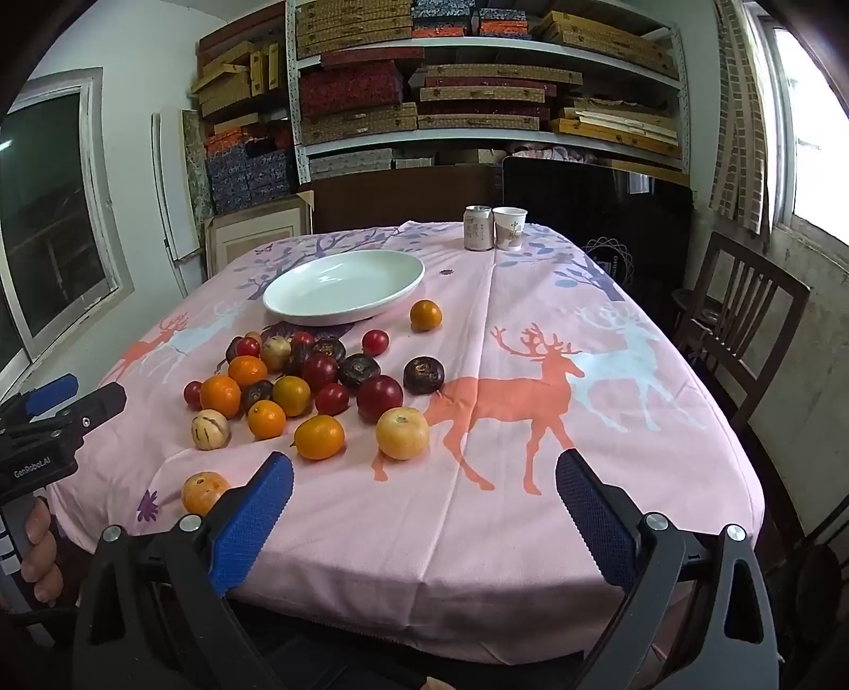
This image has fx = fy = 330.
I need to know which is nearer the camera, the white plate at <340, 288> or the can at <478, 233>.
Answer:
white plate
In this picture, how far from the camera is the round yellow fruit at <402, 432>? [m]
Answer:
0.234
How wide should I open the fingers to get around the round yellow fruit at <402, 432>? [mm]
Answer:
40
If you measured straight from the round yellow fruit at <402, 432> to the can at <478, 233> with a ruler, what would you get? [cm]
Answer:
52.4
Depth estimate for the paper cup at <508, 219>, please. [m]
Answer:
0.598
